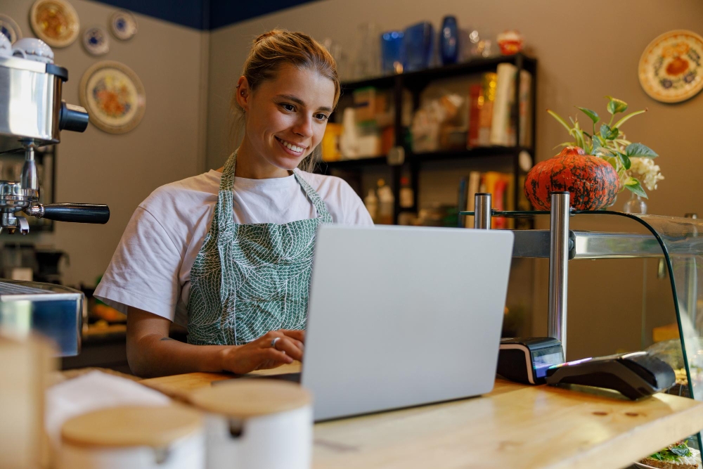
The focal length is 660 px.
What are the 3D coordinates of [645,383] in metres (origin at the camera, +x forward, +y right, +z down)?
(0.95, 0.42, 0.22)

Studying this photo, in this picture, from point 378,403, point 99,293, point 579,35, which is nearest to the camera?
point 378,403

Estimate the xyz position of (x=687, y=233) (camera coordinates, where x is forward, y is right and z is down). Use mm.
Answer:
(1258, 642, -3)

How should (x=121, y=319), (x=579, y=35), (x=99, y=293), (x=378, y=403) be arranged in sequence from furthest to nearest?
(x=121, y=319), (x=579, y=35), (x=99, y=293), (x=378, y=403)

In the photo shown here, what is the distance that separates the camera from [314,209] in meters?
1.69

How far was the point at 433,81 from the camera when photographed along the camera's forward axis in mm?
3652

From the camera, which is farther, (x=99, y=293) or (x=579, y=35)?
(x=579, y=35)

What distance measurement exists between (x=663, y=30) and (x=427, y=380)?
8.69ft

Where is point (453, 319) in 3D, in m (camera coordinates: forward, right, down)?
(0.86, 0.13, 0.11)

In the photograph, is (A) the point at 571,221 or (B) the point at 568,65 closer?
(A) the point at 571,221

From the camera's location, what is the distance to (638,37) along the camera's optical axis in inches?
118

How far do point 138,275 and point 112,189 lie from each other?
3.41 m

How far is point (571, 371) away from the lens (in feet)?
3.38

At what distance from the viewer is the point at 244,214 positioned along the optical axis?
5.21 feet

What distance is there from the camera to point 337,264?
73 cm

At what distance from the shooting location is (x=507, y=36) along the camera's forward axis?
127 inches

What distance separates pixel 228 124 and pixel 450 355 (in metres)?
1.25

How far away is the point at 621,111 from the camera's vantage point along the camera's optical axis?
1.61 meters

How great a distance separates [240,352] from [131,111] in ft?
13.1

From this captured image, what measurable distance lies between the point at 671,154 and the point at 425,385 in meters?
2.45

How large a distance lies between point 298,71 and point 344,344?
37.6 inches

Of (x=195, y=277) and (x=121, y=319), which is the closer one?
(x=195, y=277)

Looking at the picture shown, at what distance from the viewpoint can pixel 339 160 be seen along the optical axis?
152 inches
